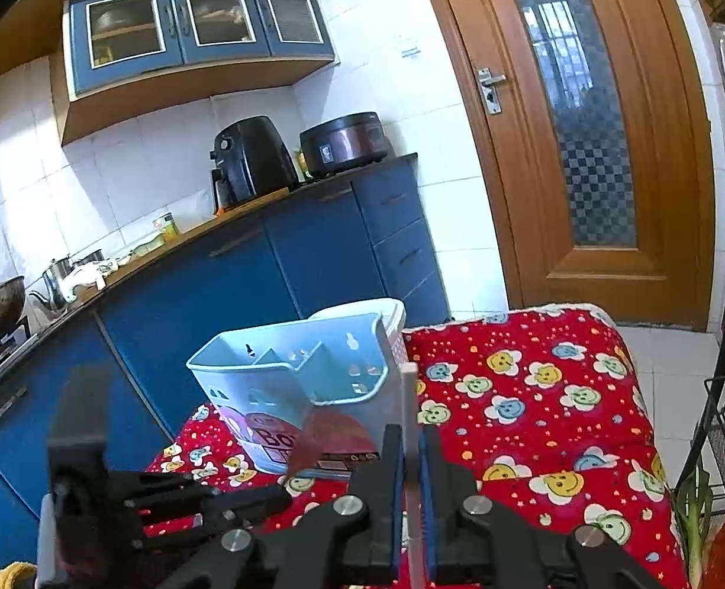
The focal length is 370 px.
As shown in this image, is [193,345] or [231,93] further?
[231,93]

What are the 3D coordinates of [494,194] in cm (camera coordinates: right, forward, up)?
(49.2, 129.3, 39.6)

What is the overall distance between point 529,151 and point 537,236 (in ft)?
1.090

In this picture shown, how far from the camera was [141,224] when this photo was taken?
3.554 ft

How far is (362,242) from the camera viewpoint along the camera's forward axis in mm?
1200

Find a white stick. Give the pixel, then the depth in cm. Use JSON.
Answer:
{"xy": [411, 464], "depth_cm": 9.8}

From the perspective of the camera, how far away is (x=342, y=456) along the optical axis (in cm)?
27.1

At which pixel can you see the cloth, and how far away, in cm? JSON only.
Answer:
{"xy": [537, 406], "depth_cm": 29.7}

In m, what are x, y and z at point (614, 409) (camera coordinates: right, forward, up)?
(0.220, 0.250, -0.096)

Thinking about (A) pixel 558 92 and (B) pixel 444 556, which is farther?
(A) pixel 558 92

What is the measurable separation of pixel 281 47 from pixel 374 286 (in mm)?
1015

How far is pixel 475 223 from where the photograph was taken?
1413 millimetres

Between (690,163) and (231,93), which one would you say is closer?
(690,163)

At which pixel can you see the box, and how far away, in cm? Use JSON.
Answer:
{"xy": [294, 381], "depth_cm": 24.6}

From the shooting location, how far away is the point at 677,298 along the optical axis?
97.8cm

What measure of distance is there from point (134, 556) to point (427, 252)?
1.478 meters

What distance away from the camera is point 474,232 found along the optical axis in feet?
4.708

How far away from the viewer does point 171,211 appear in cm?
117.2

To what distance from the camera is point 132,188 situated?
1049 mm

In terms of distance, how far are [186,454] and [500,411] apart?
408mm
